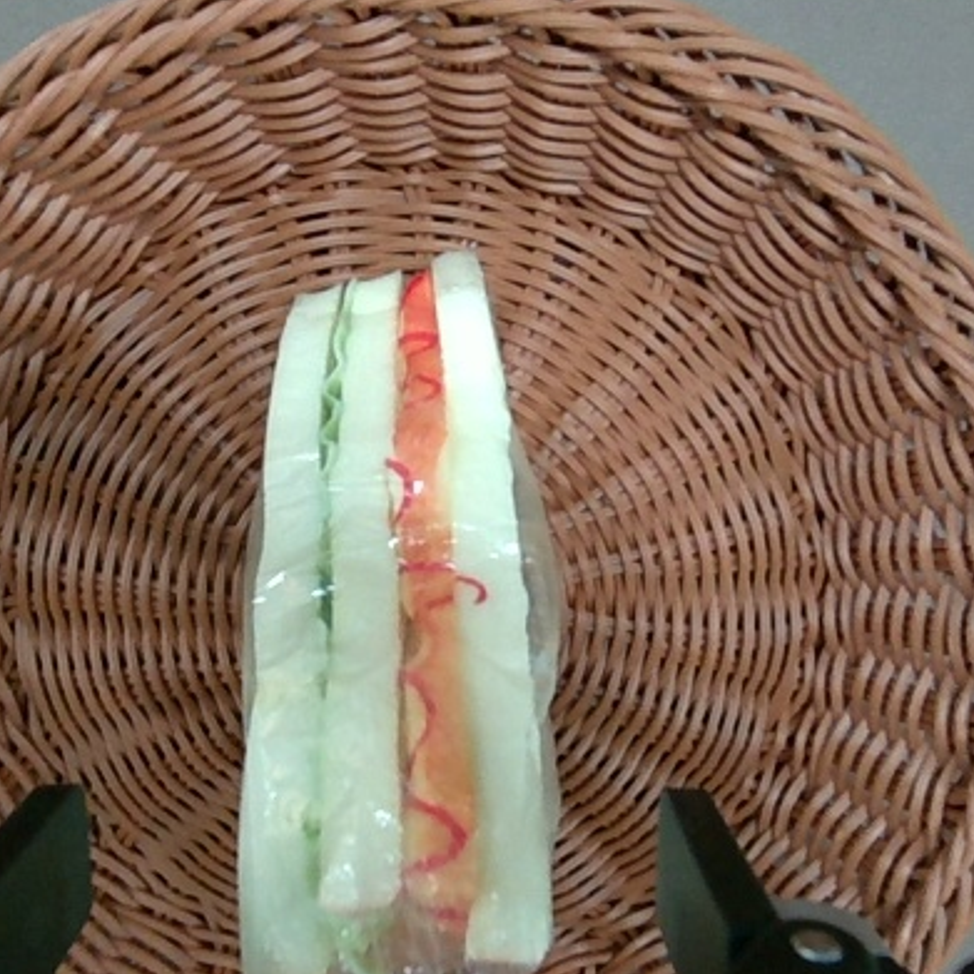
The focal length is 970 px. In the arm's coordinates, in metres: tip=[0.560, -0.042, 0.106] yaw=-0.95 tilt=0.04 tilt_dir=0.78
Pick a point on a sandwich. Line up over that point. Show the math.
Sandwich: at (392, 658)
Where the gripper would land: (381, 803)
Gap right in the picture ≈ 0.002 m
Gap up in the picture ≈ 0.024 m
Picture right, in the arm's axes = (cos(yaw), sin(yaw)) = (cos(-0.95), sin(-0.95)) = (0.582, -0.813)
Picture up, in the arm's axes = (-sin(yaw), cos(yaw)) = (0.813, 0.582)
Move = gap right · picture right + gap up · picture up = 0.002 · (0.582, -0.813) + 0.024 · (0.813, 0.582) = (0.021, 0.012) m
Goal = tip + move = (0.560, -0.042) + (0.021, 0.012) = (0.581, -0.030) m
Length of the move = √(0.021² + 0.012²) = 0.024 m
Lined up before moving (within 0.02 m)? 0.024 ≥ 0.02, so no
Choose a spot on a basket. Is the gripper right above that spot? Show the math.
Basket: at (795, 509)
Where the gripper would land: (381, 803)
Gap right in the picture ≈ 0.102 m
Gap up in the picture ≈ 0.036 m
Picture right, in the arm's axes = (cos(yaw), sin(yaw)) = (cos(-0.95), sin(-0.95)) = (0.582, -0.813)
Picture up, in the arm's axes = (-sin(yaw), cos(yaw)) = (0.813, 0.582)
Move = gap right · picture right + gap up · picture up = 0.102 · (0.582, -0.813) + 0.036 · (0.813, 0.582) = (0.089, -0.062) m
Goal = tip + move = (0.560, -0.042) + (0.089, -0.062) = (0.649, -0.104) m
Length of the move = √(0.089² + (-0.062)²) = 0.108 m
Lined up (within 0.02 m)? 0.108 ≥ 0.02, so no
